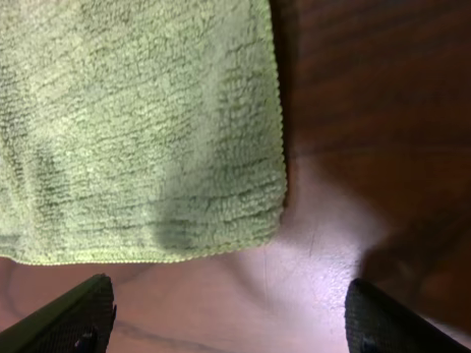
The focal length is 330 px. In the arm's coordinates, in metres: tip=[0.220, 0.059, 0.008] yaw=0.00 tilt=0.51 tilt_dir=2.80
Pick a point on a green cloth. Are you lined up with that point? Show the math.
Green cloth: pixel (94, 126)
Where the gripper would land: (256, 268)
Error right in the image ≈ -0.069 m
Error up in the image ≈ 0.045 m
Image right, in the arm's axes = (cos(yaw), sin(yaw)) = (cos(0.00), sin(0.00)) = (1.000, 0.000)
Image up, in the arm's axes = (-sin(yaw), cos(yaw)) = (0.000, 1.000)
Move = error right · image right + error up · image up = -0.069 · (1.000, 0.000) + 0.045 · (0.000, 1.000) = (-0.069, 0.045) m
Goal = tip + move = (0.220, 0.059) + (-0.069, 0.045) = (0.151, 0.104) m
Length of the move = √((-0.069)² + 0.045²) = 0.082 m
Lined up (within 0.02 m)? 0.082 ≥ 0.02, so no
